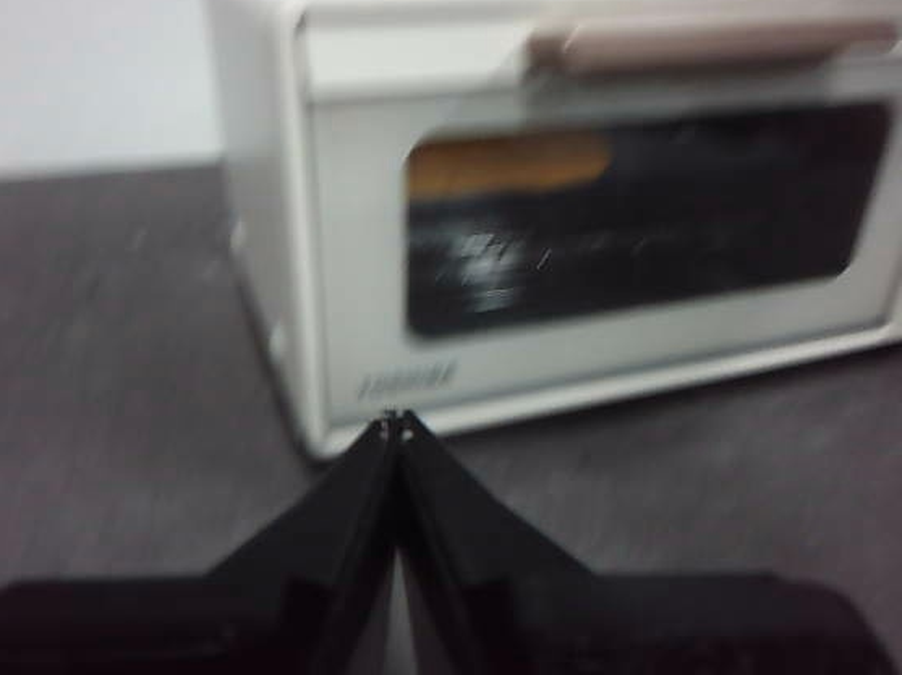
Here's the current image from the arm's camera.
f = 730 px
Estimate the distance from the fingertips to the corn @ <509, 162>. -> Approximately 6.3in.
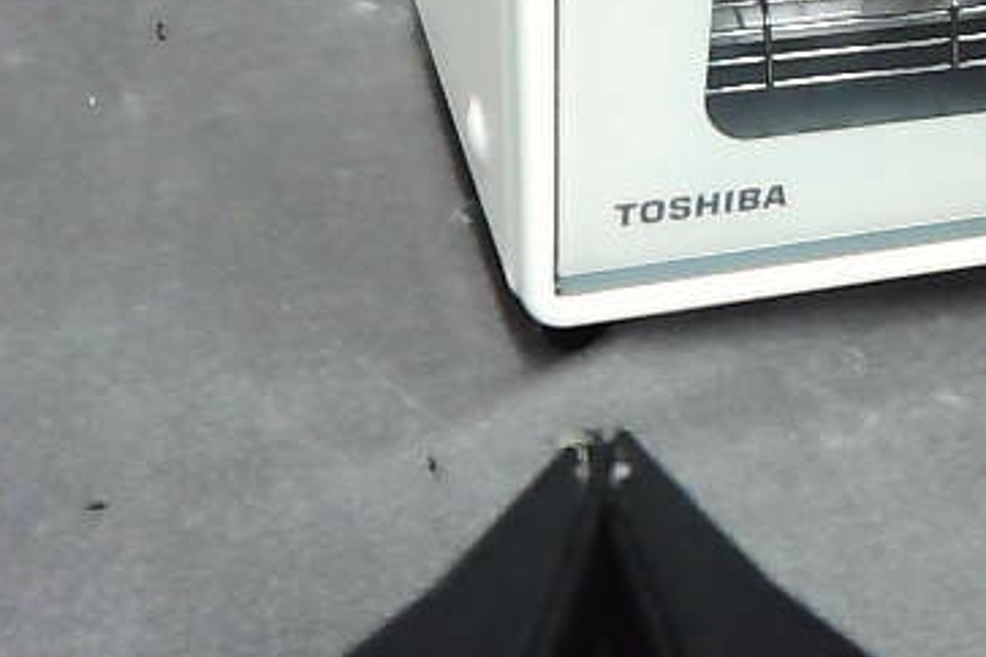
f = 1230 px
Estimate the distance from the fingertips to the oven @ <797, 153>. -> Approximately 6.5in.
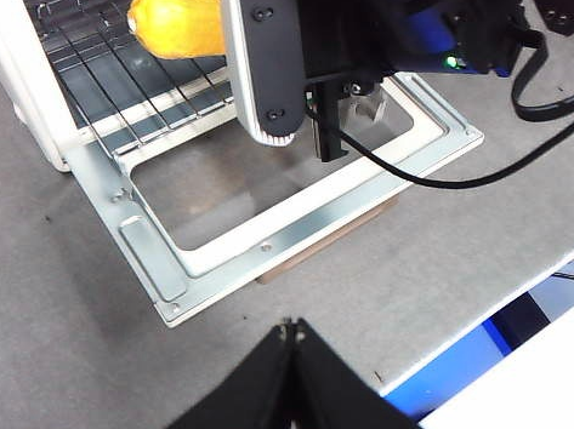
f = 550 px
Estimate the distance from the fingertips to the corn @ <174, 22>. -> Approximately 9.1in.
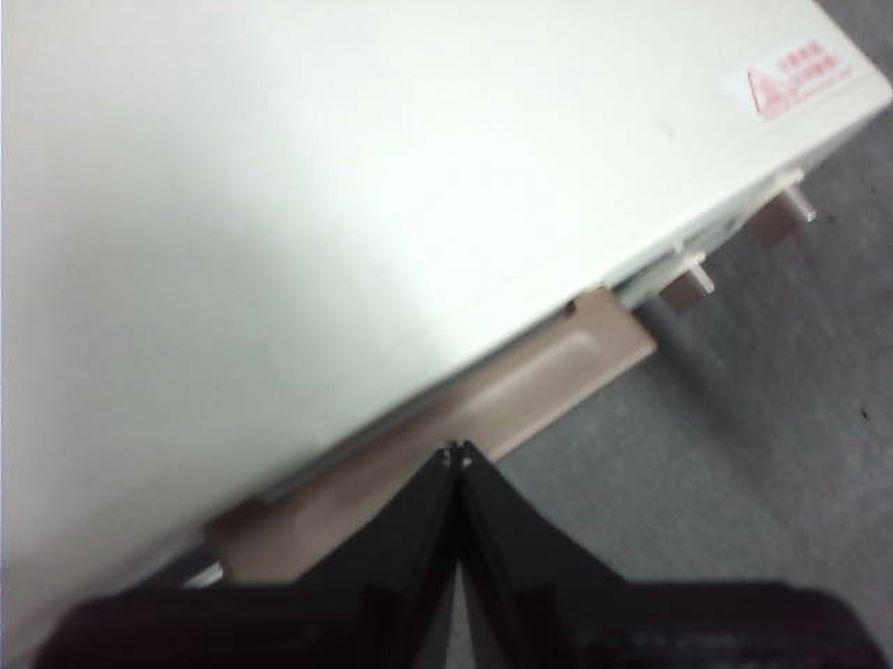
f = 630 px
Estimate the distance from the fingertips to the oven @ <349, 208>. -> Approximately 3.6in.
